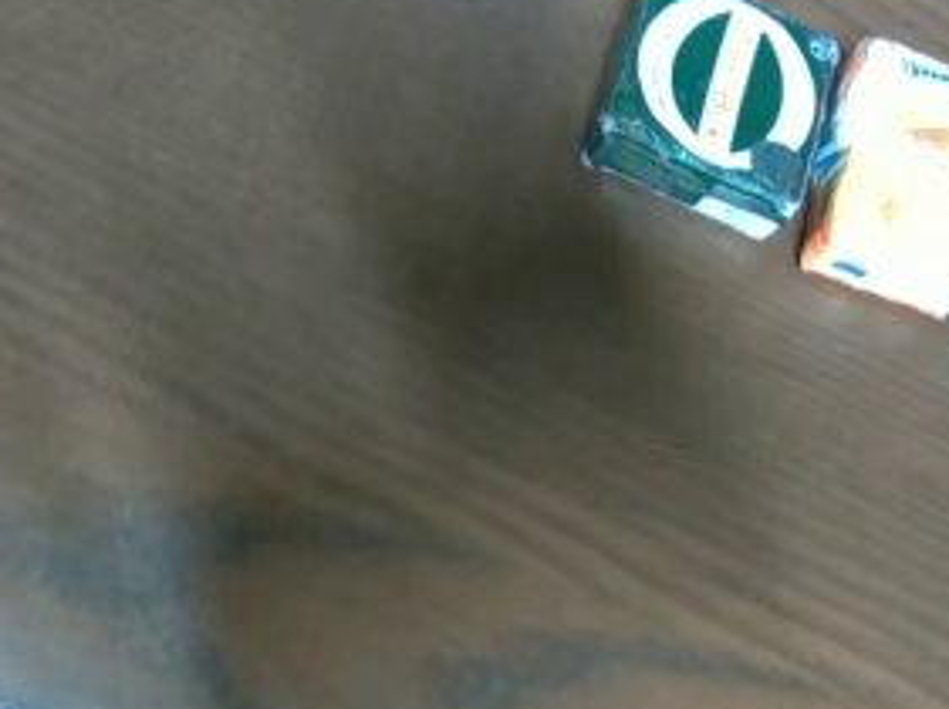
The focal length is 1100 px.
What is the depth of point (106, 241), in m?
0.28
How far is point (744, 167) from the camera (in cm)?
30.7
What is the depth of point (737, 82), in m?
0.32
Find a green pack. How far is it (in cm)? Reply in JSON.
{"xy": [724, 75], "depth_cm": 31.4}
